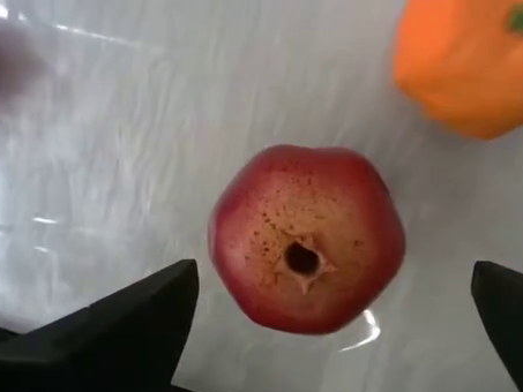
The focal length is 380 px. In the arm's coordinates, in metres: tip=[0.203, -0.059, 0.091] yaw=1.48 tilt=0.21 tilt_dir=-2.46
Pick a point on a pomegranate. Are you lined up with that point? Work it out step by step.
Pomegranate: at (306, 238)
Spot straight below the gripper: (339, 264)
Offset right in the picture ≈ -0.011 m
Offset up in the picture ≈ 0.008 m
Picture right, in the arm's axes = (cos(yaw), sin(yaw)) = (cos(1.48), sin(1.48)) = (0.091, 0.996)
Picture up, in the arm's axes = (-sin(yaw), cos(yaw)) = (-0.996, 0.091)
Move = offset right × picture right + offset up × picture up = -0.011 × (0.091, 0.996) + 0.008 × (-0.996, 0.091) = (-0.009, -0.010) m
Goal = tip + move = (0.203, -0.059) + (-0.009, -0.010) = (0.194, -0.069) m
Distance to move = √((-0.009)² + (-0.010)²) = 0.013 m
Lined up (within 0.02 m)? 0.013 < 0.02, so yes
